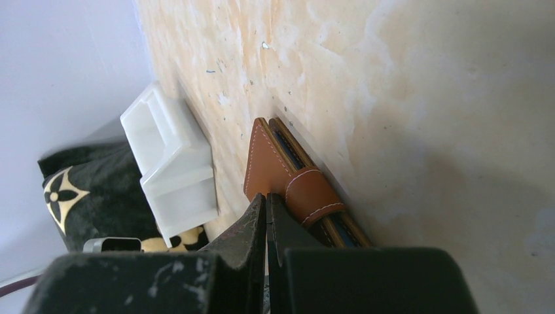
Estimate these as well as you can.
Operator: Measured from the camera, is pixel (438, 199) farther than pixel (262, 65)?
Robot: No.
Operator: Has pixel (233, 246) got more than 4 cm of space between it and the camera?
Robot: Yes.
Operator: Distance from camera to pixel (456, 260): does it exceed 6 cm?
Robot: Yes.
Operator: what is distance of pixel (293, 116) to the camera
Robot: Roughly 13.4 cm.
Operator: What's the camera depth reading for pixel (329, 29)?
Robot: Roughly 9.5 cm.
